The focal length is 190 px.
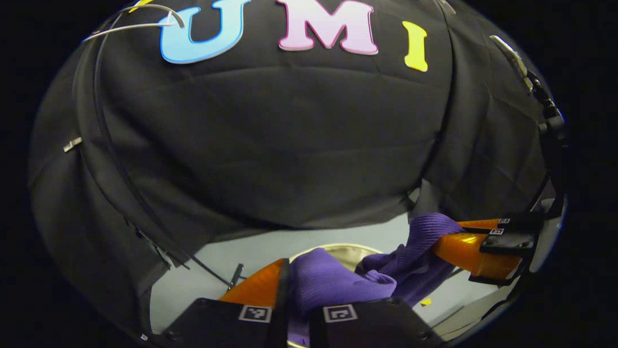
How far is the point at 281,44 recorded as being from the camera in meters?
0.388

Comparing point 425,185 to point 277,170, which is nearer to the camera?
point 277,170

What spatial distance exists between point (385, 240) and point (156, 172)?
1248 mm

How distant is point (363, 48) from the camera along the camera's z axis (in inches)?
17.32

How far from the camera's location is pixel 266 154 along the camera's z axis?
0.591 metres

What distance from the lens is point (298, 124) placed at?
0.558m

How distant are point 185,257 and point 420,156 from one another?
1.455 metres

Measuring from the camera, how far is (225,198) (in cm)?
65.0

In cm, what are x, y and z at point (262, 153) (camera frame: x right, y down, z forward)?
(-15.4, -7.8, 58.3)

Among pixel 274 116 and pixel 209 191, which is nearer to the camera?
pixel 274 116

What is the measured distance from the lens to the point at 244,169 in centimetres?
59.9

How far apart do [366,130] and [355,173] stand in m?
0.218

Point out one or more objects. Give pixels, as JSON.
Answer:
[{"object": "thin dark cable", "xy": [136, 193]}]

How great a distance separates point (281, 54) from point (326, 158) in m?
0.433

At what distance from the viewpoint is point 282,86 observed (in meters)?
0.472

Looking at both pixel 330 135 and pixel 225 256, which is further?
pixel 225 256

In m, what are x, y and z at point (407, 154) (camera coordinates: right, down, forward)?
(0.480, -0.107, 0.790)

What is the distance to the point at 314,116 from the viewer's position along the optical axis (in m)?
0.554
